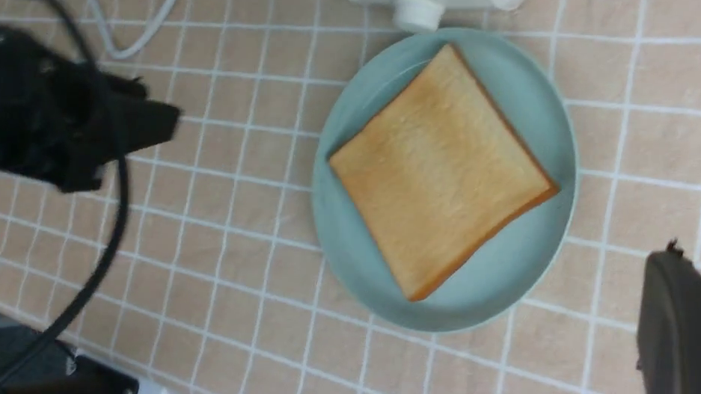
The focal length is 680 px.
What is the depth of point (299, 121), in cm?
51.1
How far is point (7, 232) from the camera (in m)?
0.676
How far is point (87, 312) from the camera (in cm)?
60.0
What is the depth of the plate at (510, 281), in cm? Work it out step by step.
Physical size ≈ 19.2 cm
Opposite edges: (410, 329), (478, 30)
Size in the image = √((478 − 410)² + (329 − 30)²) = 307 px
Distance = focal length × physical size / size in the image = 680 × 19.2 / 307 = 42.5 cm
